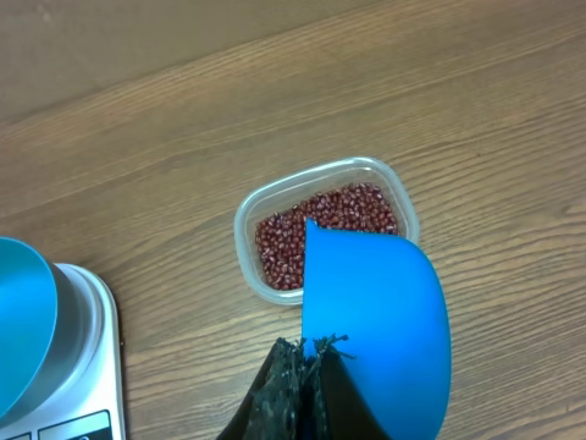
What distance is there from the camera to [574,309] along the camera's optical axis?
35.6 centimetres

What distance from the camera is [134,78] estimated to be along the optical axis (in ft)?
1.86

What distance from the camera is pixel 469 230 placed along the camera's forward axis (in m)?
0.40

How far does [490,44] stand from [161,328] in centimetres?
52.5

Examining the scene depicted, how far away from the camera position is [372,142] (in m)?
0.47

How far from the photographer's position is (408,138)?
0.46 m

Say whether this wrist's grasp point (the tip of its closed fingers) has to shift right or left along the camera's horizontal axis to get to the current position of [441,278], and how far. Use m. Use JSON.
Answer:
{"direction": "right", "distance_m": 0.143}

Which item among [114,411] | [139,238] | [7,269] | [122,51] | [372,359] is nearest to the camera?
[372,359]

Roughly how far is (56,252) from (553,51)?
0.65m

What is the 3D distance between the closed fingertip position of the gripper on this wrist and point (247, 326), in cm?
31.8

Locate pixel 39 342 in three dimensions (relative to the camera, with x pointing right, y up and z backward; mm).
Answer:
(-241, -117, -389)

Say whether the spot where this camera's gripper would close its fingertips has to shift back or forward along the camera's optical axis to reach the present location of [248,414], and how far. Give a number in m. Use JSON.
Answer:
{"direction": "back", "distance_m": 0.034}

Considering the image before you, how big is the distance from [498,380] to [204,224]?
1.101ft

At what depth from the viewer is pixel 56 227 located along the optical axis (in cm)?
48.6

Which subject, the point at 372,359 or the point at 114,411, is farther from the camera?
the point at 114,411

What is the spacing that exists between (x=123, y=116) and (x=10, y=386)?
338 mm

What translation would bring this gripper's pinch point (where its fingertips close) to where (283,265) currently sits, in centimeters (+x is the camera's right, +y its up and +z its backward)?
(-1.3, -0.9, -28.2)

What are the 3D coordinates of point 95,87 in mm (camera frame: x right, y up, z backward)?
(-276, 186, -567)

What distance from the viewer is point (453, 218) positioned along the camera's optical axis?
41.1 centimetres

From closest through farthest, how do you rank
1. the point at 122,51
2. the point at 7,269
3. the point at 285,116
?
the point at 7,269, the point at 285,116, the point at 122,51

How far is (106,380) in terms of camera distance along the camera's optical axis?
1.245 feet

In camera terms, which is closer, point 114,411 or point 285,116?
point 114,411

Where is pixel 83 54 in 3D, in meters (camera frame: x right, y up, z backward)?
(-0.270, 0.214, -0.522)

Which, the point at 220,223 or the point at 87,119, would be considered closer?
the point at 220,223

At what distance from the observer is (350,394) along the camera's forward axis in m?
0.07

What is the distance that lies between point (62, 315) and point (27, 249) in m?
0.07

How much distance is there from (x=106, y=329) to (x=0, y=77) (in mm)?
368
